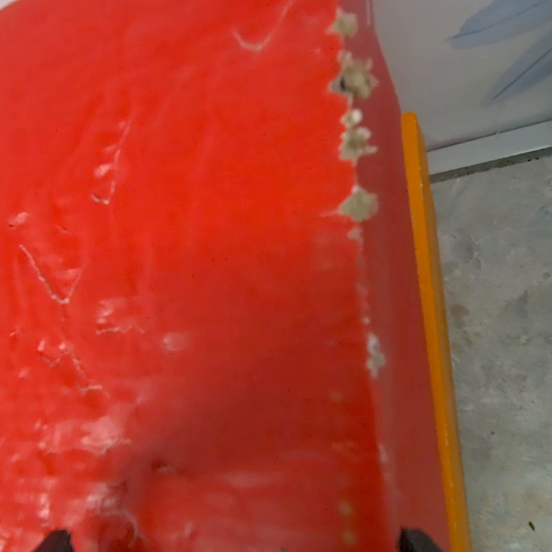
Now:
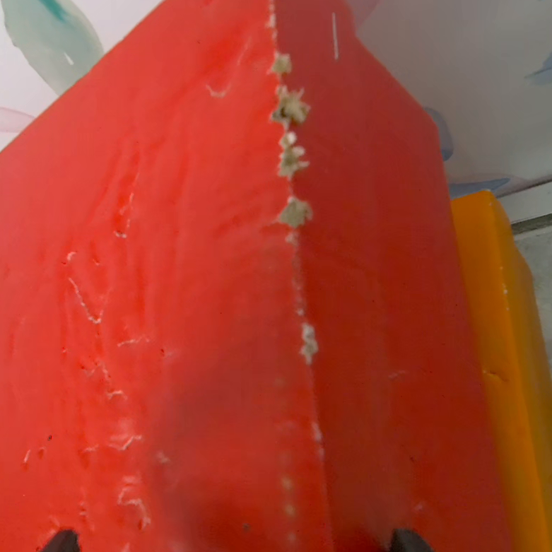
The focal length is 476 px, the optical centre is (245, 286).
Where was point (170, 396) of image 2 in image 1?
moved
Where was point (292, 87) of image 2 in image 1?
moved
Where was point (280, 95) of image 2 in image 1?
moved
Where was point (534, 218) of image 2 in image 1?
[442, 172]
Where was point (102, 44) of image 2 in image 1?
out of view
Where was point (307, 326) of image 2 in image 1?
moved
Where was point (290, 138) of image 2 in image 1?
moved
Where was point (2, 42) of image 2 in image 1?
out of view
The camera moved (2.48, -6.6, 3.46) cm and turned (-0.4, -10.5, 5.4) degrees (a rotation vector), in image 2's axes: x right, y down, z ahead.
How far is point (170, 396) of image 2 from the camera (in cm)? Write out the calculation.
In image 1: it moved, so can't triangulate
Depth ≈ 11.1 cm
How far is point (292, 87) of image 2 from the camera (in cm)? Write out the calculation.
In image 1: it moved, so can't triangulate
Depth ≈ 10.0 cm
